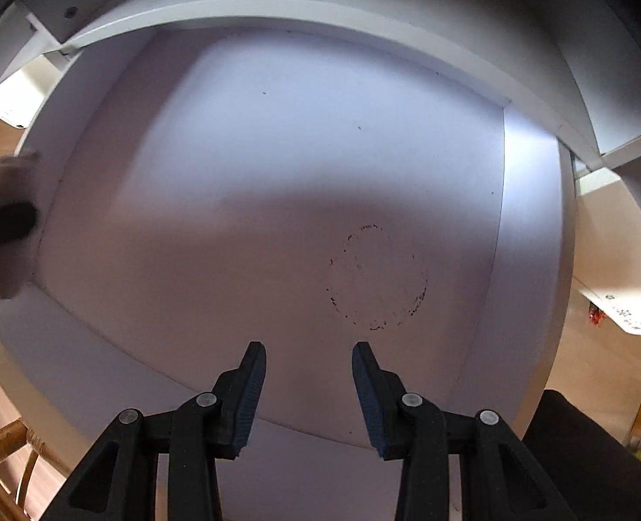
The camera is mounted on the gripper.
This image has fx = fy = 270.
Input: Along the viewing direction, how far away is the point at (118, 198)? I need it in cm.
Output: 15.7
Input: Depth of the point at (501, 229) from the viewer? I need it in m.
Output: 0.165
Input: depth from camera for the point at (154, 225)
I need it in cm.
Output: 15.7
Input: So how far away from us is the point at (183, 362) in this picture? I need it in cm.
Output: 15.2
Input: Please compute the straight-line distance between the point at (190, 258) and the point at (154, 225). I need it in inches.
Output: 1.5
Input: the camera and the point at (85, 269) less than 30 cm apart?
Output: Yep
